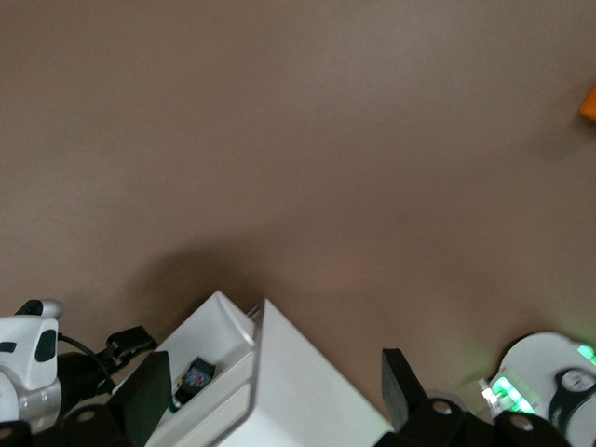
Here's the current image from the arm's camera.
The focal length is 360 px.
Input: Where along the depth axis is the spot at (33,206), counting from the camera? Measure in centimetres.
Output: About 56.3 cm.
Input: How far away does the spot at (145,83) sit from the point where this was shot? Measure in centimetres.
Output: About 53.2 cm.
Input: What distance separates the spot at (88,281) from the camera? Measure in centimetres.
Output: About 59.1 cm.
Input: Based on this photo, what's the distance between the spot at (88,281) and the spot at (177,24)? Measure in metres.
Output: About 0.427 m.
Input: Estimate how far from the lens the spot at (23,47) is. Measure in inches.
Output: About 20.3 in.
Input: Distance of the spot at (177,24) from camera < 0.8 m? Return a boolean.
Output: True
